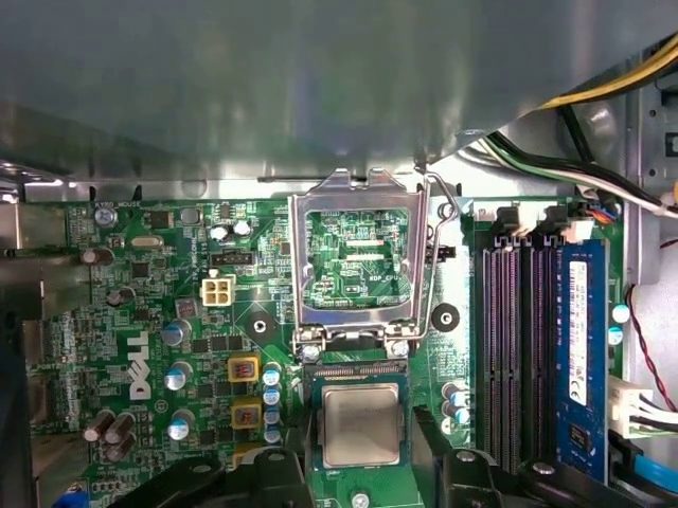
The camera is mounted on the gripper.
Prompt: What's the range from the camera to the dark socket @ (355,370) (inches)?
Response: Looks like 6.4 in.

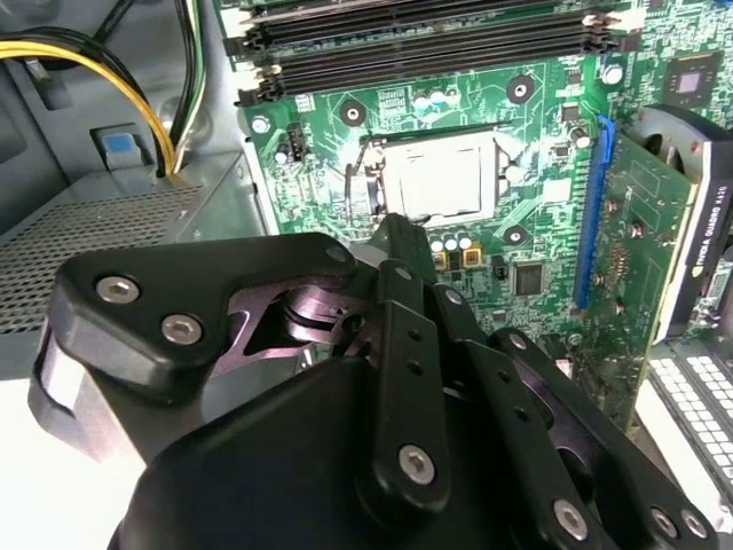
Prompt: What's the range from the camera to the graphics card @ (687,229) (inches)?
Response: Looks like 6.2 in.

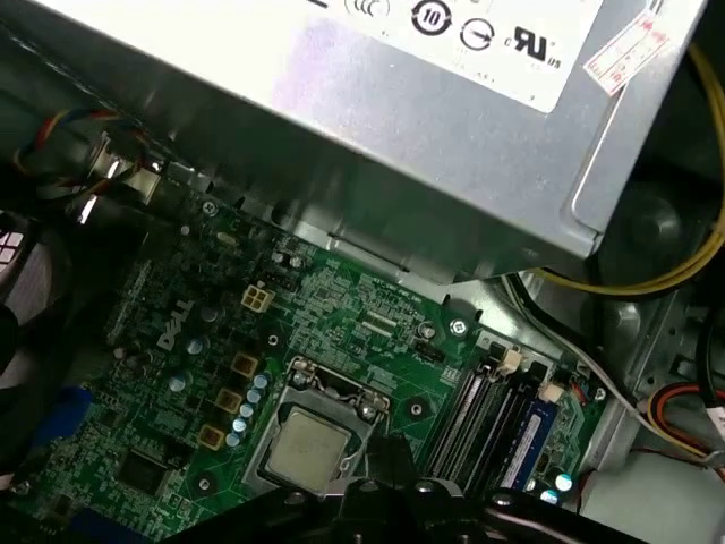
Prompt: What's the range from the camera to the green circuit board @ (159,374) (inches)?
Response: Looks like 8.5 in.

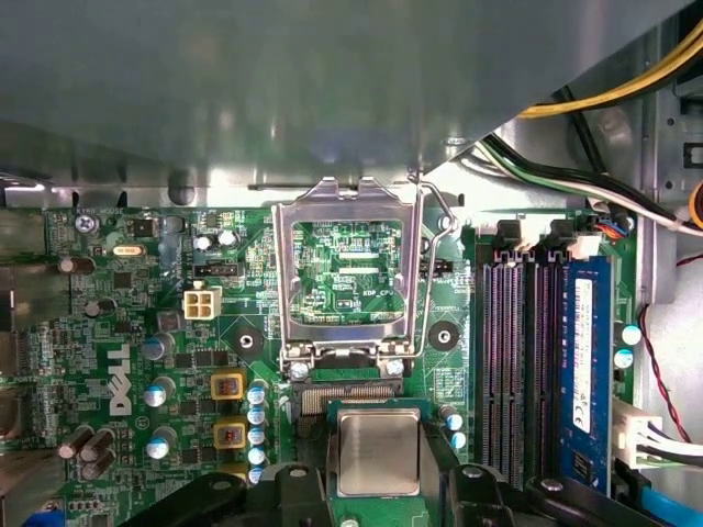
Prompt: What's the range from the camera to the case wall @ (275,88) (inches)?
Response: Looks like 2.6 in.

